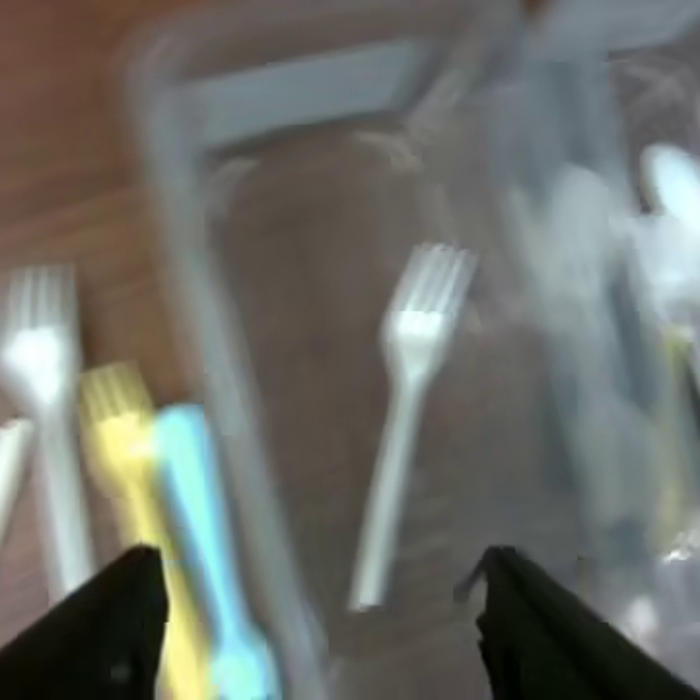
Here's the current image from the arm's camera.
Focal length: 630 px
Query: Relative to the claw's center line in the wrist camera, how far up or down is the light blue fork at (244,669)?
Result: 7.0 inches down
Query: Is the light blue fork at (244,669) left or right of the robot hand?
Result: left
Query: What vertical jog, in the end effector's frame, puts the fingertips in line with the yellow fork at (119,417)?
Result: 3.1 inches down
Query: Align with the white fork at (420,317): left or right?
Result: right
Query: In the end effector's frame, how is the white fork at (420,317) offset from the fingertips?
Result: 1.7 inches right, 1.8 inches down, 8.2 inches forward
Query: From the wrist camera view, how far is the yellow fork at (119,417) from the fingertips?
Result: 8.2 inches
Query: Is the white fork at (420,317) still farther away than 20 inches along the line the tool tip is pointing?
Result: no
